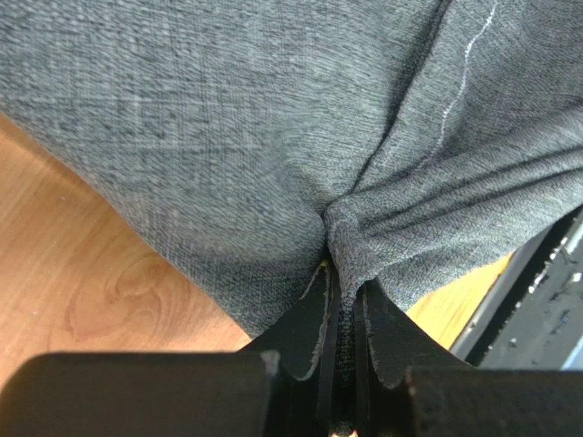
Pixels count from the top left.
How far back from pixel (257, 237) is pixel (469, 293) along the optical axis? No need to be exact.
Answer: 4 inches
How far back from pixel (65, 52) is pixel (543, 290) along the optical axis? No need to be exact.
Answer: 7 inches
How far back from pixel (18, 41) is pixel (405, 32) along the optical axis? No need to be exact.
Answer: 2 inches
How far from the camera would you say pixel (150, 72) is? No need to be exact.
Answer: 4 inches
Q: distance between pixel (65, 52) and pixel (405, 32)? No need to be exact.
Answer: 4 inches
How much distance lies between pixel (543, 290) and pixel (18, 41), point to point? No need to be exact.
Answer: 11 inches
